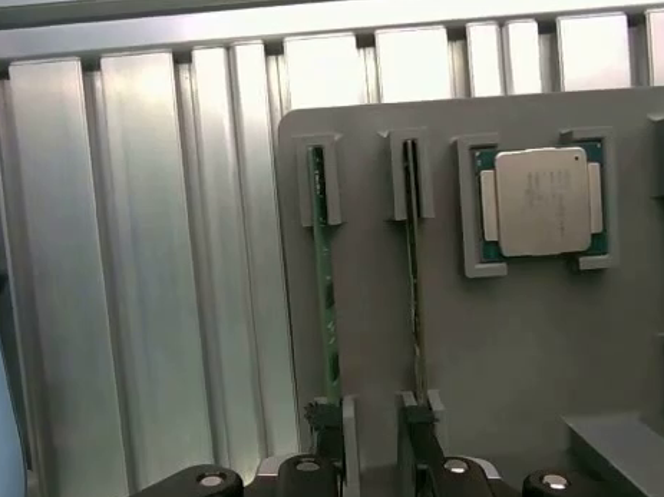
Operator: Tell me the distance between the camera and the spot at 159,312. Use a full sentence.
Robot: Judging by eye, the spot at 159,312 is 25.1 centimetres from the camera.
Operator: Tell me the distance between the camera and the spot at 362,388. Use a full sentence.
Robot: The picture puts the spot at 362,388 at a depth of 24.4 centimetres.
Operator: From this vantage point, how far off is the spot at 155,254? Use a full sentence.
Robot: The picture puts the spot at 155,254 at a depth of 25.0 centimetres.
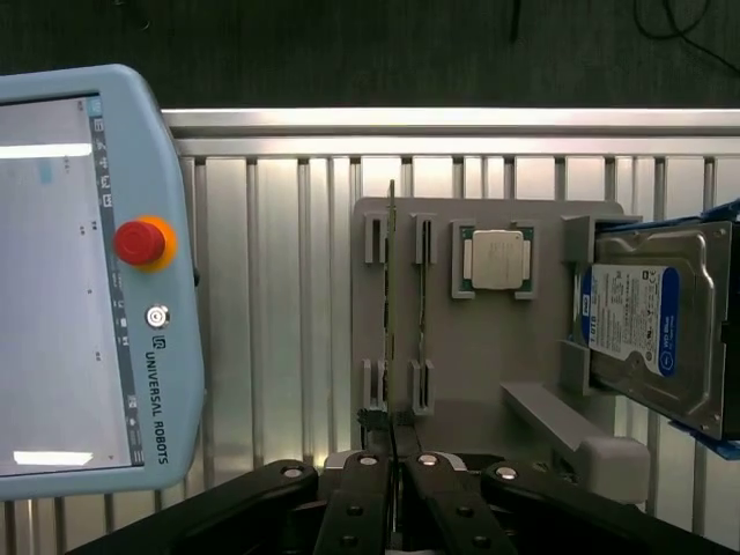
Operator: Tell me the distance between the camera and the spot at 269,349. Use a full sentence.
Robot: Judging by eye, the spot at 269,349 is 35.7 centimetres from the camera.
Operator: Tell me the distance between the camera and the spot at 267,392. Use a full sentence.
Robot: The picture puts the spot at 267,392 at a depth of 35.8 centimetres.
Operator: From this vantage point, how far off is the spot at 101,128? Use a full sentence.
Robot: The picture puts the spot at 101,128 at a depth of 30.9 centimetres.
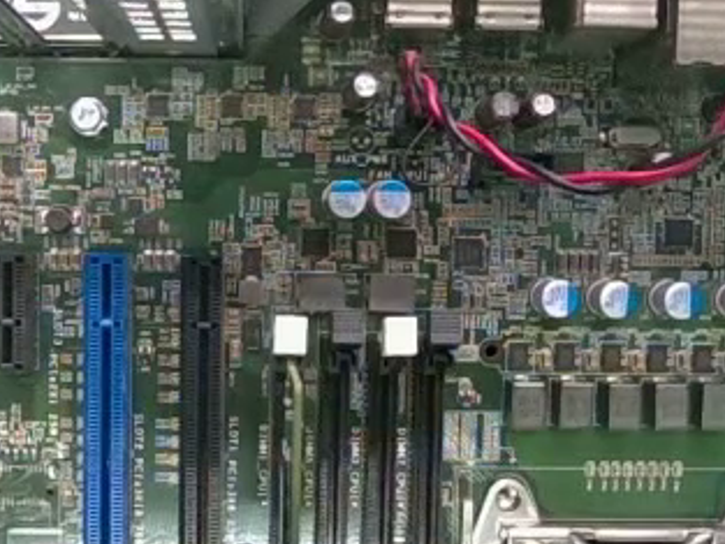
Operator: Tell me the distance between the camera and the spot at 652,121. Use a full sentence.
Robot: Judging by eye, the spot at 652,121 is 20.8 centimetres from the camera.
Operator: Tell me the distance between the camera and the spot at 478,538. Use a full sentence.
Robot: The picture puts the spot at 478,538 at a depth of 20.5 centimetres.
Operator: From this vantage point, how far off is the spot at 503,260? Use a full sentence.
Robot: The picture puts the spot at 503,260 at a depth of 20.6 centimetres.
